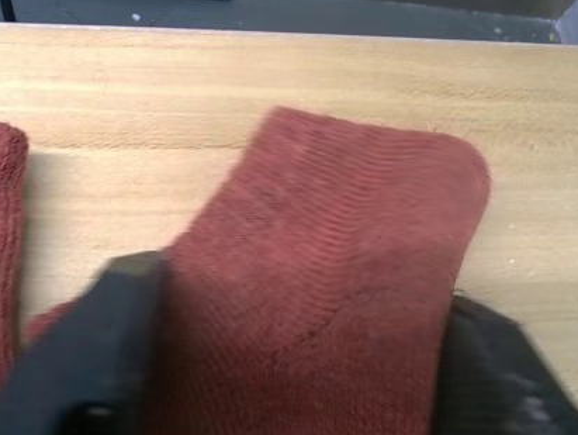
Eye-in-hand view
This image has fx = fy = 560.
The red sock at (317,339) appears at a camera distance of 8.8cm.
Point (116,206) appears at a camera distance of 12.0cm.
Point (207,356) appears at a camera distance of 8.7cm.
